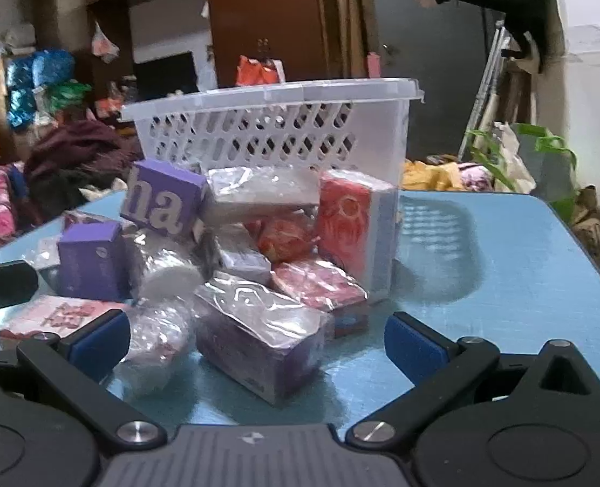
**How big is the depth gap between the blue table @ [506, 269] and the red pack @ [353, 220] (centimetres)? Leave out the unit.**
4

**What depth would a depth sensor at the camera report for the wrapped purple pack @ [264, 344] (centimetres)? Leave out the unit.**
16

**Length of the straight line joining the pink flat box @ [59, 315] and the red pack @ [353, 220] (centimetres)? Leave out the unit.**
17

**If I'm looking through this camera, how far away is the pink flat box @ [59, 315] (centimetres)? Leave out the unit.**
19

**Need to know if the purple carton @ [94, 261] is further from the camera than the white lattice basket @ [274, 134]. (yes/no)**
no

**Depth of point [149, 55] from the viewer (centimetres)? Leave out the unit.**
310

